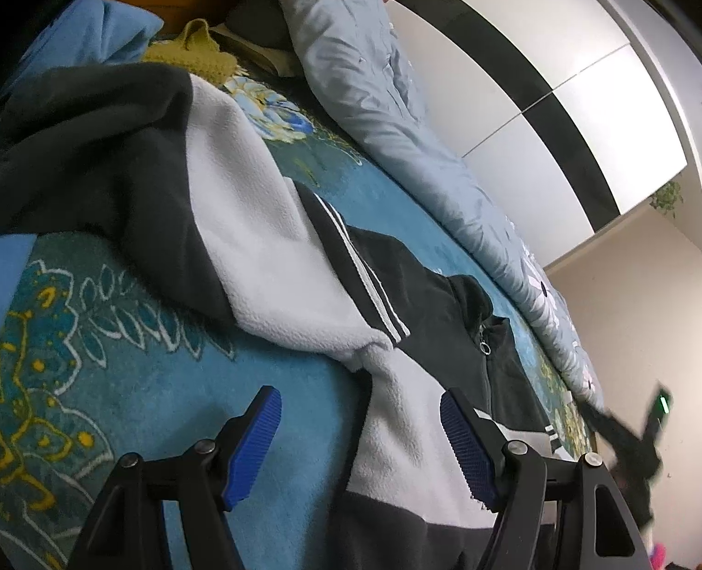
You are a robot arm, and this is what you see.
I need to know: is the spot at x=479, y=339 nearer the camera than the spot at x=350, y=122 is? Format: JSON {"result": true}
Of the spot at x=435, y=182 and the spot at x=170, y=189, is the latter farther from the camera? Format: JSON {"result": false}
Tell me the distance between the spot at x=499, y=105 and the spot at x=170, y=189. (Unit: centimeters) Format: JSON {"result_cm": 179.0}
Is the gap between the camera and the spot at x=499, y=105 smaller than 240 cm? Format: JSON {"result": true}
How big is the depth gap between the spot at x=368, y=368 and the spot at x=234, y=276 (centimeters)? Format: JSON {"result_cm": 3.3}
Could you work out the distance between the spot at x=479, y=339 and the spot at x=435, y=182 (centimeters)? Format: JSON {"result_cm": 31.1}
